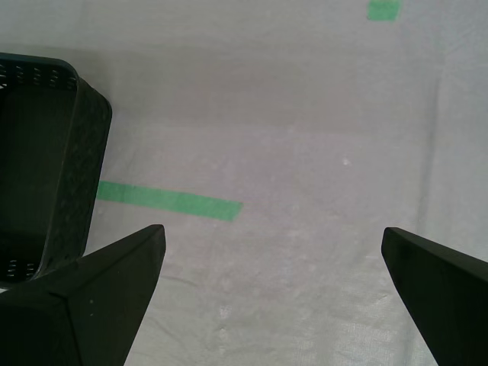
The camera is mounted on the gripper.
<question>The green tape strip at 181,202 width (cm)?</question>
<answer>1.9cm</answer>
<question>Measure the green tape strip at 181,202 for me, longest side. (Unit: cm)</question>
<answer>14.5cm</answer>
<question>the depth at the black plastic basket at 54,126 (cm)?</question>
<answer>30.5cm</answer>
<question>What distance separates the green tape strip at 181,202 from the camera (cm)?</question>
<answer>28.5cm</answer>
